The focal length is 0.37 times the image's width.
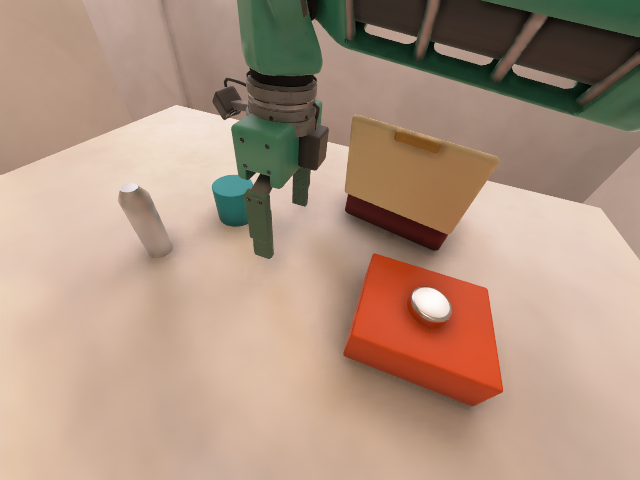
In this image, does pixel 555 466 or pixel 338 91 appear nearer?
pixel 555 466

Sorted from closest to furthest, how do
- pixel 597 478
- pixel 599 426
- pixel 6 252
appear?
1. pixel 597 478
2. pixel 599 426
3. pixel 6 252

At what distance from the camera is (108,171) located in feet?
1.484

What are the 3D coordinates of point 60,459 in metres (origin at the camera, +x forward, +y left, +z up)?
(0.192, 0.194, -0.164)

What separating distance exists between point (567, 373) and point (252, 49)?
0.433 metres

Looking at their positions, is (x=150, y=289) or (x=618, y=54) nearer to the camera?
(x=618, y=54)

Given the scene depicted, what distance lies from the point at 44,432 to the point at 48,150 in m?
1.442

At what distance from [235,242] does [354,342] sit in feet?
0.711

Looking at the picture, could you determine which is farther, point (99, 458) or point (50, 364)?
point (50, 364)

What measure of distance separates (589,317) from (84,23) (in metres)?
1.880

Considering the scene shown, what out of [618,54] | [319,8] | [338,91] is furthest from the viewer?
[338,91]

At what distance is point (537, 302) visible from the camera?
336 mm

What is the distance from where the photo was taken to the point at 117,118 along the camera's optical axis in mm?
1350

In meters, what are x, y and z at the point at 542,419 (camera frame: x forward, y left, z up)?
(0.240, -0.209, -0.168)

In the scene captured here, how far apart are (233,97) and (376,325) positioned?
0.277 meters

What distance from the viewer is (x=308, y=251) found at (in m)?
0.362

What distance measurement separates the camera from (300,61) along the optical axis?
199 mm

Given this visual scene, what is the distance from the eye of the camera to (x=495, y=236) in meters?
0.424

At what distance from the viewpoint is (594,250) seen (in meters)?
0.422

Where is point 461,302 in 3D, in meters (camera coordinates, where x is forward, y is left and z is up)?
(0.265, -0.146, -0.065)

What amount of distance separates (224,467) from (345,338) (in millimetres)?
146

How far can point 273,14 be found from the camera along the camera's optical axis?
17.1cm

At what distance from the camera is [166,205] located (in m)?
0.403
